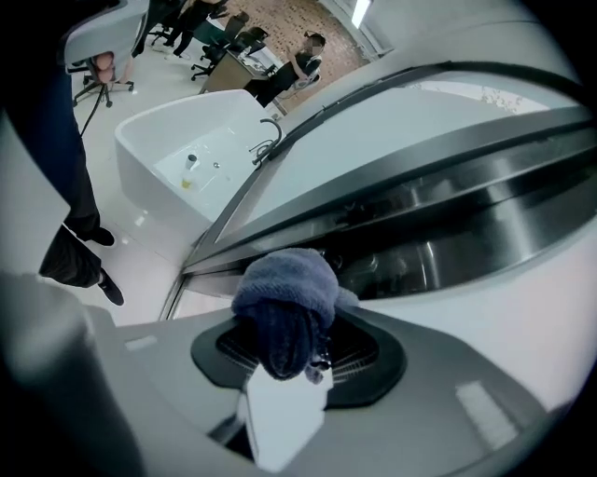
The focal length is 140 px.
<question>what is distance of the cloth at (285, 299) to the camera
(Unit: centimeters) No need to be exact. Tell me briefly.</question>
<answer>About 8 cm.</answer>
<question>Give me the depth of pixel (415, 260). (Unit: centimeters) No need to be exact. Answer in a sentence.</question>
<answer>Pixel (415, 260) sits about 12 cm away.</answer>
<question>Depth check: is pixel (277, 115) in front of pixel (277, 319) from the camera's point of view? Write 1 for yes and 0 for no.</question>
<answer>0</answer>
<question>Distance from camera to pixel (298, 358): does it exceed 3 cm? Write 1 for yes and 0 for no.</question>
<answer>1</answer>
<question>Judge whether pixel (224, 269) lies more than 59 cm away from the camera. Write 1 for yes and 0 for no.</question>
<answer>0</answer>
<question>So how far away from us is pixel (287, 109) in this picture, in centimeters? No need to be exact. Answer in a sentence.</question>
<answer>I'd estimate 255 cm.</answer>
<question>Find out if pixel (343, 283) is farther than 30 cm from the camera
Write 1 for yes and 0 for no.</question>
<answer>0</answer>
